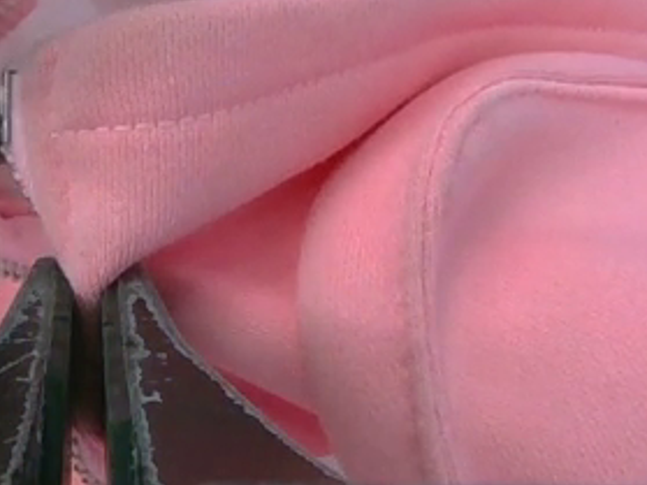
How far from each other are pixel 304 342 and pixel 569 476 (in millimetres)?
37

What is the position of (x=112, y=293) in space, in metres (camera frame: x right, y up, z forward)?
(-0.028, -0.007, 0.130)

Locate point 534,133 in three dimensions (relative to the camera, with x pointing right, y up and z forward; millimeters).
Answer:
(32, 18, 167)

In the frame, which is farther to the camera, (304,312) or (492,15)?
(492,15)

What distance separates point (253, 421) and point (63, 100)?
0.165 ft

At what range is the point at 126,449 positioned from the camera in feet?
0.289

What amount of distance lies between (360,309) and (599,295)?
0.037 m

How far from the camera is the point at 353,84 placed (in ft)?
0.481

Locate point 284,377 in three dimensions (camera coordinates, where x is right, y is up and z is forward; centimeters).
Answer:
(-0.6, -1.9, 14.4)

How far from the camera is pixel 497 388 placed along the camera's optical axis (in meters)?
0.141

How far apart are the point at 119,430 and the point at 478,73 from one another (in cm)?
9.3

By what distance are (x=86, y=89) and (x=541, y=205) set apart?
75 mm

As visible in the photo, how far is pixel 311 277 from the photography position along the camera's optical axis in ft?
0.464

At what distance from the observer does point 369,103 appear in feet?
0.492

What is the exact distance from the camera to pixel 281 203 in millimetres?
149

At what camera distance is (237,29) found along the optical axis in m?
0.129

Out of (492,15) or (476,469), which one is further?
(492,15)

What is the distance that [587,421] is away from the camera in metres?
0.142

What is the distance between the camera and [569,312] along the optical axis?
15.0 centimetres
